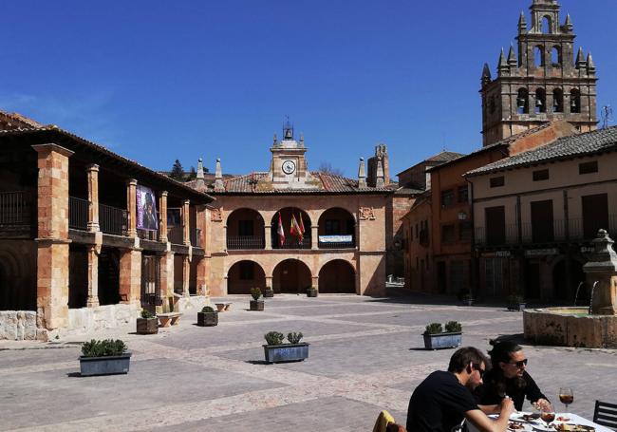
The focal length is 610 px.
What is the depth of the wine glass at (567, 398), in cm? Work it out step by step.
Edge pixels: (567, 387), (567, 410)
True span ≈ 22.0 cm
Span in the image = 410 - 387 = 23 px
Depth = focal length * true span / span in the image = 610 * 22.0 / 23 = 583.5 cm
